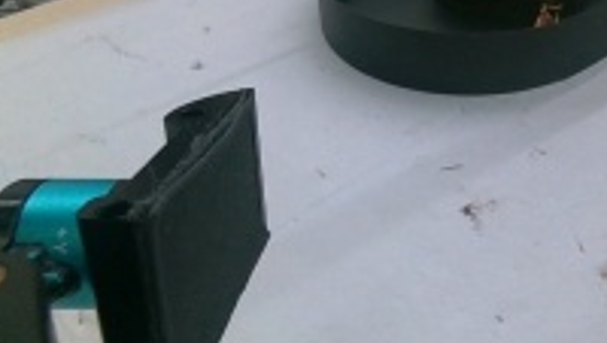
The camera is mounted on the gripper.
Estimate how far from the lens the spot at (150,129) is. 27.9 cm
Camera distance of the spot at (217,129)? 9.2 cm
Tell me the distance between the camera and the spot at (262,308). 20.0 cm
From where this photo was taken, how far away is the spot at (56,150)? 27.6 cm
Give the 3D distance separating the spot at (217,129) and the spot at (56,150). 20.2 cm
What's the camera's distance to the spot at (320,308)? 19.7 cm
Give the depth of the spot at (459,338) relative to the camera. 18.1 cm
